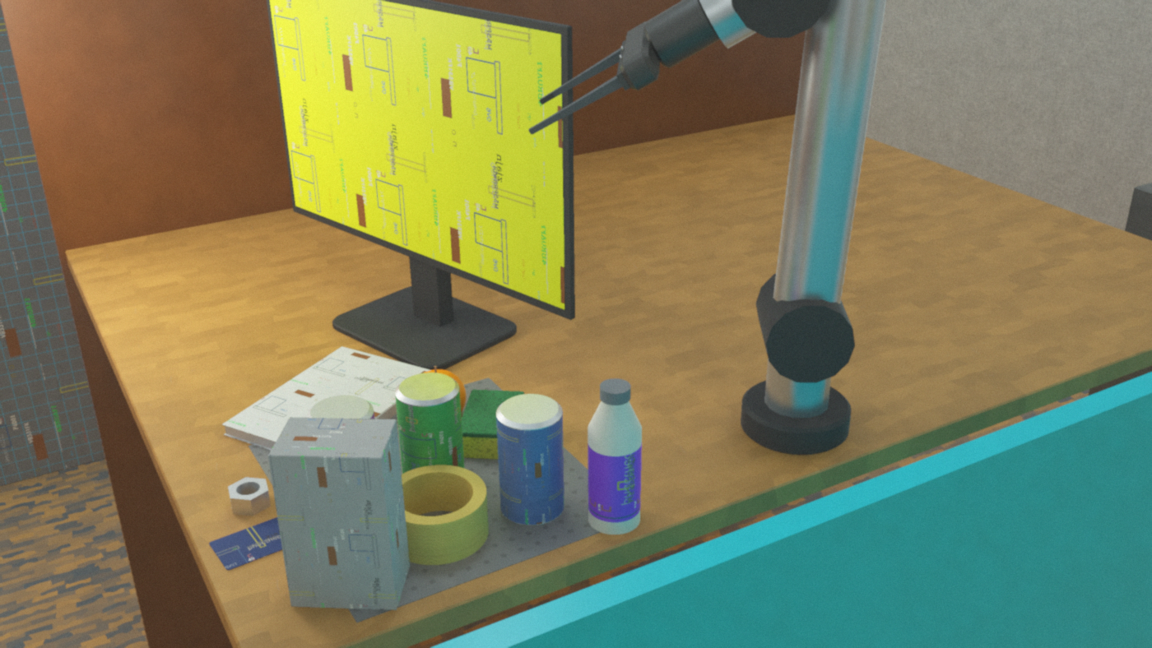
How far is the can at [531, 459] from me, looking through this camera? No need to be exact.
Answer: The can at [531, 459] sits about 1.1 m away.
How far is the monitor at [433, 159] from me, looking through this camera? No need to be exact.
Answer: The monitor at [433, 159] sits about 1.4 m away.
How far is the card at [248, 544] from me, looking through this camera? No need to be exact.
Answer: The card at [248, 544] sits about 1.1 m away.
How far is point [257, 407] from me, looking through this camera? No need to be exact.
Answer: Point [257, 407] sits about 1.3 m away.
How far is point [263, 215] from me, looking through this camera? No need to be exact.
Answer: Point [263, 215] sits about 2.0 m away.
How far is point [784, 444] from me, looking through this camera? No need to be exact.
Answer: Point [784, 444] sits about 1.3 m away.
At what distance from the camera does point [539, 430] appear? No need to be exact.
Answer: The depth is 1.1 m.
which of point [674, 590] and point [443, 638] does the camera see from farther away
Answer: It would be point [443, 638].
